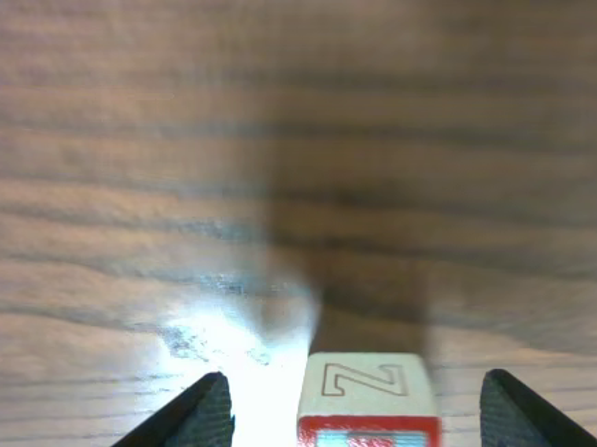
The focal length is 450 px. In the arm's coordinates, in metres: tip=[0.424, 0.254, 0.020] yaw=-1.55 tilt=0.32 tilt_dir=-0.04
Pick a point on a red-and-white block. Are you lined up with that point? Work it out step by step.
Red-and-white block: at (371, 427)
Spot straight below the gripper: (349, 405)
Gap right in the picture ≈ 0.004 m
Gap up in the picture ≈ -0.002 m
Picture right, in the arm's axes = (cos(yaw), sin(yaw)) = (cos(-1.55), sin(-1.55)) = (0.021, -1.000)
Picture up, in the arm's axes = (-sin(yaw), cos(yaw)) = (1.000, 0.021)
Move = gap right × picture right + gap up × picture up = 0.004 × (0.021, -1.000) + (-0.002) × (1.000, 0.021) = (-0.002, -0.004) m
Goal = tip + move = (0.424, 0.254) + (-0.002, -0.004) = (0.422, 0.250) m
Distance to move = √((-0.002)² + (-0.004)²) = 0.004 m
Lined up (within 0.02 m)? 0.004 < 0.02, so yes
